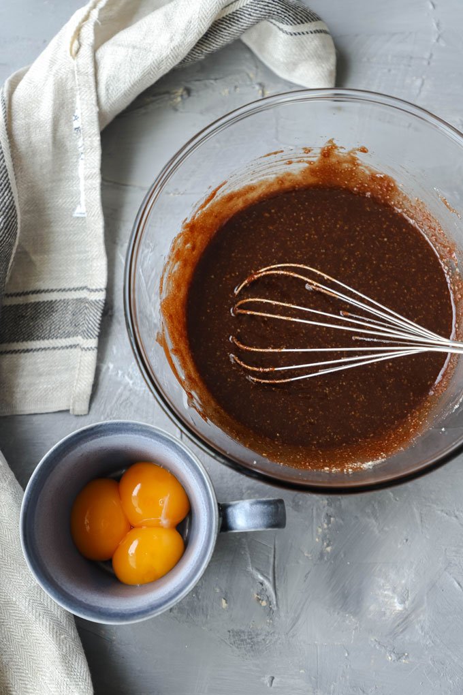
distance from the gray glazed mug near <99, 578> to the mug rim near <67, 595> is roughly 2.8 centimeters
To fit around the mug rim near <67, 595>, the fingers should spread 9.7 centimeters.
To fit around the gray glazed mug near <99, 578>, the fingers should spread 9.8 centimeters.
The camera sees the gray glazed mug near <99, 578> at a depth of 38.1 centimeters.
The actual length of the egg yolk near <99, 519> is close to 4.2 centimeters.
